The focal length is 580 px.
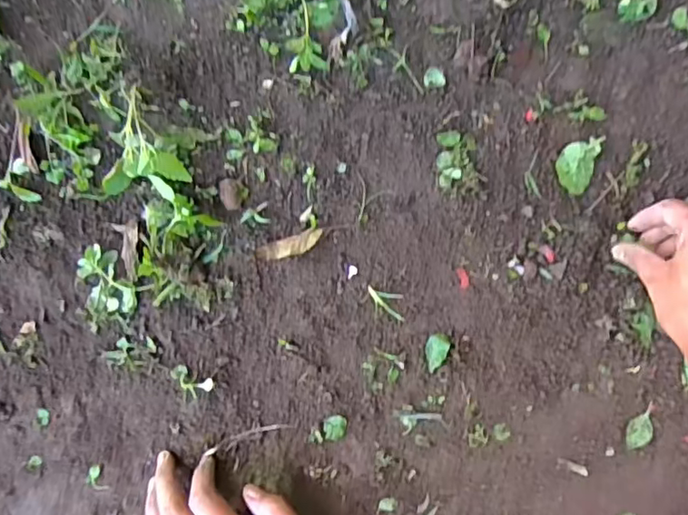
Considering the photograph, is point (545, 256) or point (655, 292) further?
point (545, 256)

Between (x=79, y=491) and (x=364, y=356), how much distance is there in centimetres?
26.5

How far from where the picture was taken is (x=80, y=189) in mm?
473

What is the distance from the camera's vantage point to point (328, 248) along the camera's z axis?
19.61 inches

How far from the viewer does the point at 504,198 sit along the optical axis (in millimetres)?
501

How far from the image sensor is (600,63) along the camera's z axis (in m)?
0.500

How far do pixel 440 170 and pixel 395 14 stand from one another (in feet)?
0.444

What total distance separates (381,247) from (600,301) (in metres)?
0.200

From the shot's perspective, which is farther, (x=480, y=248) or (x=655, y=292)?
(x=480, y=248)

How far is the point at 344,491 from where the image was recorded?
503mm

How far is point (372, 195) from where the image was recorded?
1.631 feet

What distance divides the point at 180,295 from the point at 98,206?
0.099m

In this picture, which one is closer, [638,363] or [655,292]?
[655,292]

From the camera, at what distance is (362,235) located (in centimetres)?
49.9

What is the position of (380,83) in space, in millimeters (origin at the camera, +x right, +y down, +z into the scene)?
(31, -145, 487)

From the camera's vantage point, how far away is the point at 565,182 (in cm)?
50.3

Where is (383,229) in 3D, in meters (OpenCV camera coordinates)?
(0.034, -0.024, 0.499)

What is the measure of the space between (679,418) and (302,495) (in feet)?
1.133

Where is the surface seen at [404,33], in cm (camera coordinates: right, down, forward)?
(5.0, -18.7, 48.5)

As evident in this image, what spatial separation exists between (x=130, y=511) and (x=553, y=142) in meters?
0.480

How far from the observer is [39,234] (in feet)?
1.562
